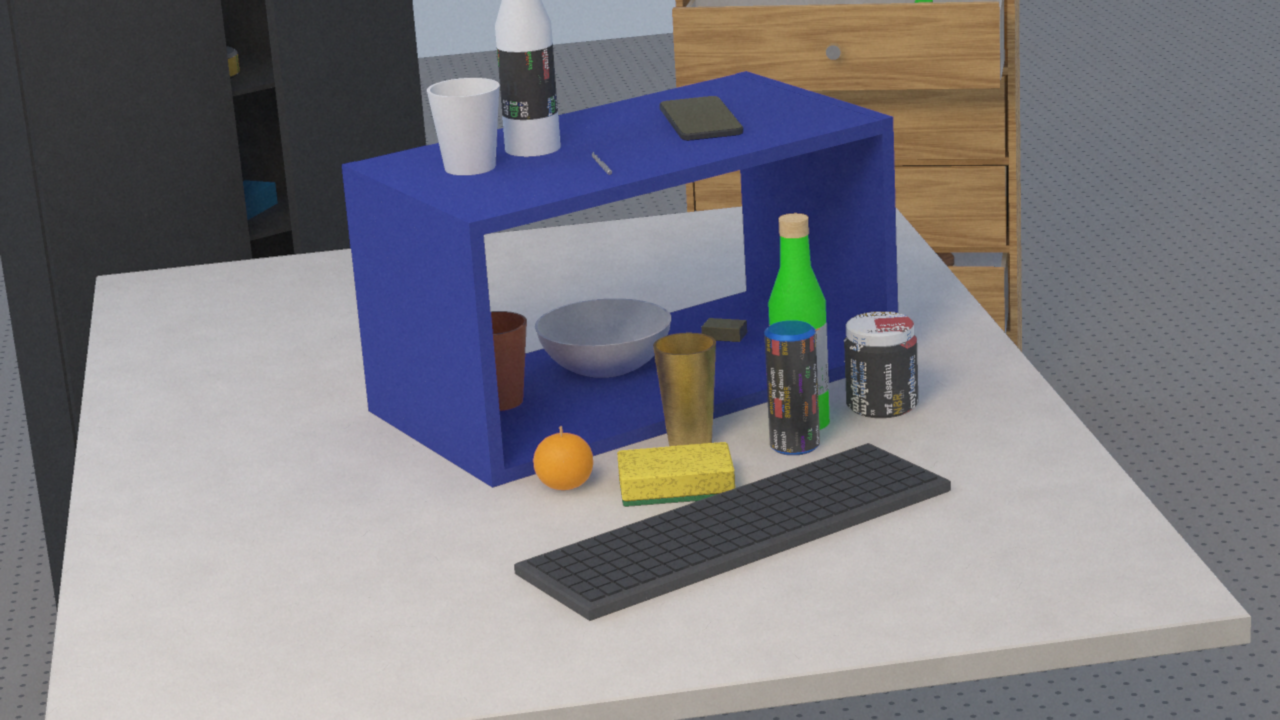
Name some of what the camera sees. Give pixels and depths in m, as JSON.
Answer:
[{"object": "can", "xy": [792, 387], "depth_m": 2.641}, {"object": "cup", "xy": [466, 123], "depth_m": 2.668}]

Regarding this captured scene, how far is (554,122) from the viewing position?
2750 millimetres

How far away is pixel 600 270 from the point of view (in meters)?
3.27

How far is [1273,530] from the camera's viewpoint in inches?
158.12

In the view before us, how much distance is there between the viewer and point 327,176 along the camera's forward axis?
140.84 inches

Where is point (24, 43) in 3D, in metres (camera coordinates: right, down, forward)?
(-0.807, -0.415, 3.357)

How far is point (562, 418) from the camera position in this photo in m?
2.77

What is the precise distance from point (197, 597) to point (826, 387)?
711mm

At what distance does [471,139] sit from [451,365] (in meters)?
0.24

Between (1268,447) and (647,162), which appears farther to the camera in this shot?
(1268,447)

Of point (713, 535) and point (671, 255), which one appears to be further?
point (671, 255)

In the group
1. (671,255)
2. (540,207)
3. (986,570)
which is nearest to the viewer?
(986,570)

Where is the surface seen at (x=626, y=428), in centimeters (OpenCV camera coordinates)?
(-1.4, 7.3, 272.8)

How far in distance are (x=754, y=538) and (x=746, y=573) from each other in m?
0.04

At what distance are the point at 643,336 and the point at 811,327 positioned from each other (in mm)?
335

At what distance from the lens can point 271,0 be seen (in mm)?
3430

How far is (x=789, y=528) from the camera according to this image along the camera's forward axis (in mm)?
2466

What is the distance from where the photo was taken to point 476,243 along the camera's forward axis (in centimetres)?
255.0
